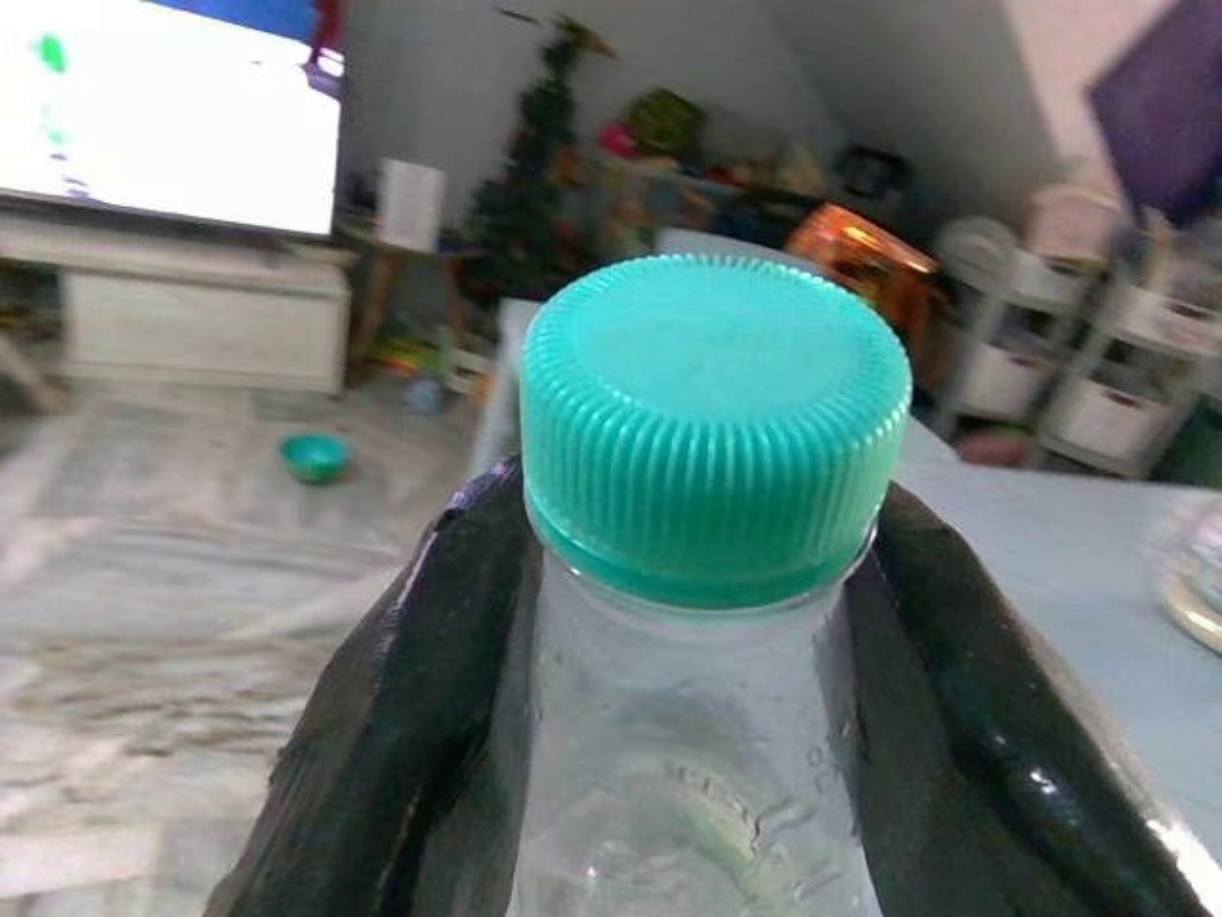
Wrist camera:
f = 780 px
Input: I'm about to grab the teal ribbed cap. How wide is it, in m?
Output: 0.032
